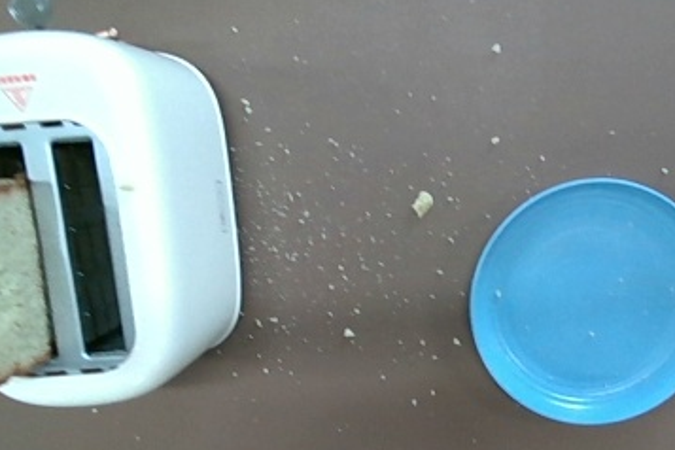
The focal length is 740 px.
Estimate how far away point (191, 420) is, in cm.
61.7
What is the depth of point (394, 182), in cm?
58.1
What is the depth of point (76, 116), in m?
0.41
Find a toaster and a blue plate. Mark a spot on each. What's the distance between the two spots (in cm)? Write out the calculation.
Toaster: at (110, 123), depth ~ 41.3 cm
Blue plate: at (594, 290), depth ~ 59.3 cm
Offset in the image plane ~ 32.5 cm
Depth offset = 59.3 - 41.3 = 18.0 cm
Straight-line distance = sqrt(offset in the image plane**2 + depth offset**2) = sqrt(32.5**2 + 18.0**2) = 37.2 cm
